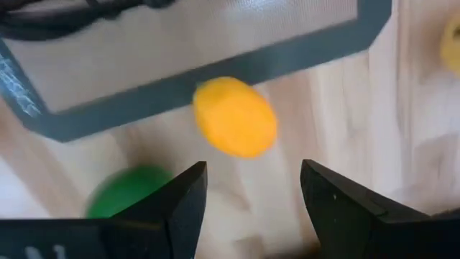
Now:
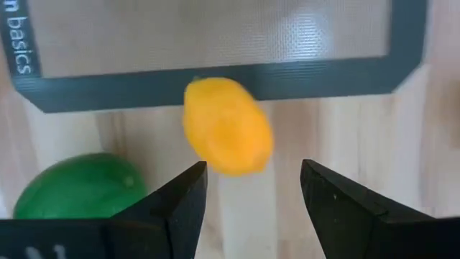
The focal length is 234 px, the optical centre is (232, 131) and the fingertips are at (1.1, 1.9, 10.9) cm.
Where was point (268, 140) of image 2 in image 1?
[273, 123]
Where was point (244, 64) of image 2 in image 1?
[238, 55]
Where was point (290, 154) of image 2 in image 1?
[291, 126]
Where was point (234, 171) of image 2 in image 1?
[249, 155]
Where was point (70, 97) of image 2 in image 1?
[84, 123]
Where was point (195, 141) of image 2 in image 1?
[210, 138]
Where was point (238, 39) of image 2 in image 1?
[228, 33]
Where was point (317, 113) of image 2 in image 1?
[306, 83]
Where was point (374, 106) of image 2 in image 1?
[354, 64]
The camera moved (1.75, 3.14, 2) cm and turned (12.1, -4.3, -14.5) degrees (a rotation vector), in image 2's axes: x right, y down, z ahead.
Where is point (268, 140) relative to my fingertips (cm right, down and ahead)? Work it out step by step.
Match in image 1: (273, 123)
Lens distortion: small
With the camera's turn undone = (273, 123) rotated by (-12.1, 4.3, 14.5) degrees = (287, 186)
Parallax in y = 186 - 140 = 46 px
Pixels from centre = 186 - 131 = 55 px
Depth = (focal length * move down - pixels from centre * move ahead) / parallax = (234 * 3.14 - 55 * 2) / 46 = (734.76 - 110) / 46 = 624.76 / 46 = 13.6 cm
Right of the camera = (x - centre x) * depth / focal length = (268 - 232) * 13.6 / 234 = 2.1 cm
Down from the camera = (y - centre y) * depth / focal length = (140 - 131) * 13.6 / 234 = 0.5 cm
Offset = (right, down, depth) - fingertips = (2.1, 0.5, 13.6) - (1.1, 1.9, 10.9) = (1.0, -1.4, 2.7) cm
Between the fingers? no
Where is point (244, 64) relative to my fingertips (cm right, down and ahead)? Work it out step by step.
Match in image 1: (238, 55)
Lens distortion: small
With the camera's turn undone = (238, 55) rotated by (-12.1, 4.3, 14.5) degrees = (267, 112)
Parallax in y = 112 - 64 = 48 px
Pixels from centre = 112 - 131 = -19 px
Depth = (focal length * move down - pixels from centre * move ahead) / parallax = (234 * 3.14 - (-19) * 2) / 48 = (734.76 - (-38)) / 48 = 772.76 / 48 = 16.1 cm
Right of the camera = (x - centre x) * depth / focal length = (244 - 232) * 16.1 / 234 = 0.8 cm
Down from the camera = (y - centre y) * depth / focal length = (64 - 131) * 16.1 / 234 = -4.6 cm
Offset = (right, down, depth) - fingertips = (0.8, -4.6, 16.1) - (1.1, 1.9, 10.9) = (-0.3, -6.5, 5.2) cm
Between the fingers? no
